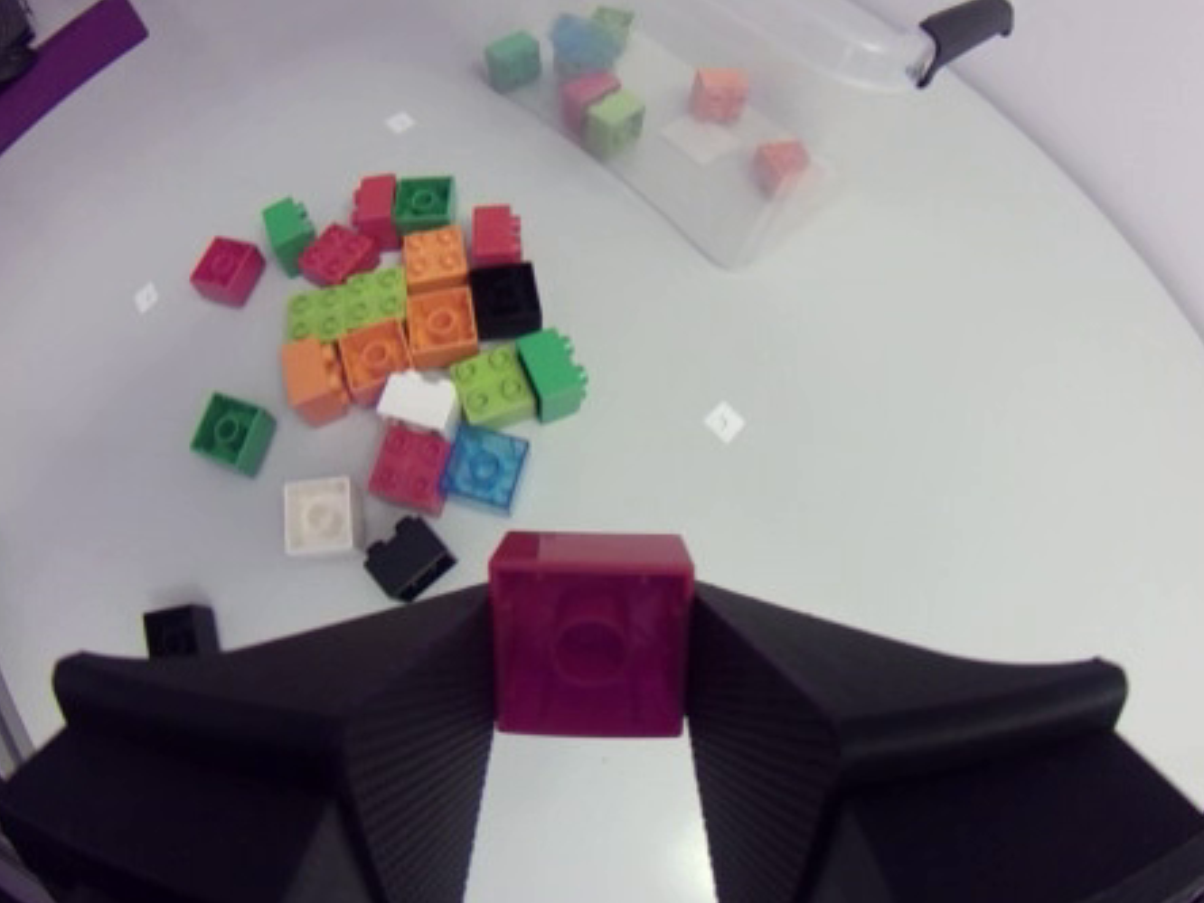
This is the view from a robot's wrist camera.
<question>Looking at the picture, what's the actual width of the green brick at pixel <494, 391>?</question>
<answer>approx. 29 mm</answer>
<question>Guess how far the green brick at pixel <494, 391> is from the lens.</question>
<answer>approx. 273 mm</answer>
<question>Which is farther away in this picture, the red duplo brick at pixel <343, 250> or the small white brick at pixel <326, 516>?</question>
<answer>the red duplo brick</answer>
